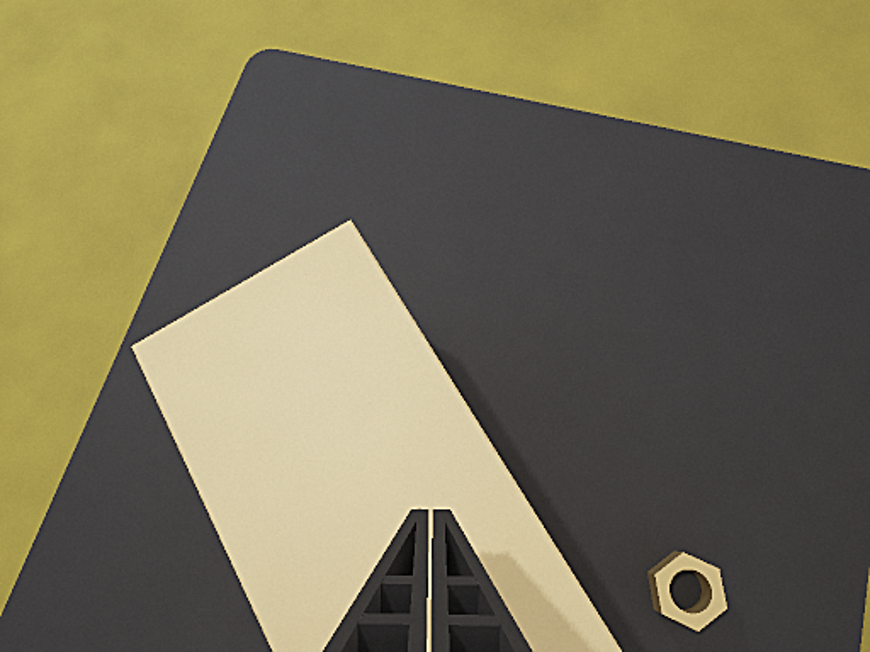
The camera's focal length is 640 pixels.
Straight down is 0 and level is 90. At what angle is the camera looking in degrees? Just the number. 18
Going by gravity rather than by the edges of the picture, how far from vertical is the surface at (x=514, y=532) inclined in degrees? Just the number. 90
